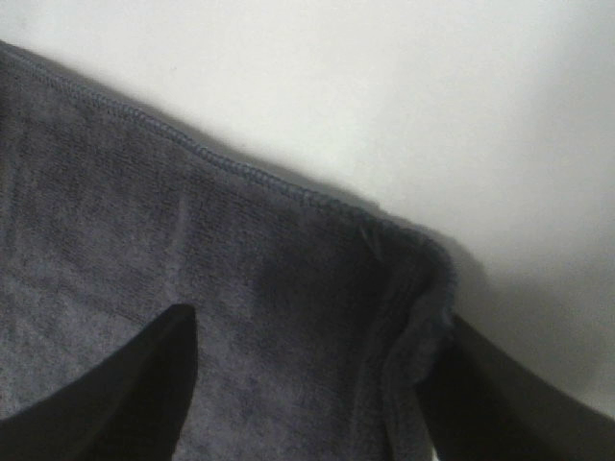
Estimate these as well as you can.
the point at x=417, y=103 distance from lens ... 11.8 centimeters.
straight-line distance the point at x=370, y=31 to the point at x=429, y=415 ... 9.3 centimeters.
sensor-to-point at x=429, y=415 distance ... 11.2 centimeters.
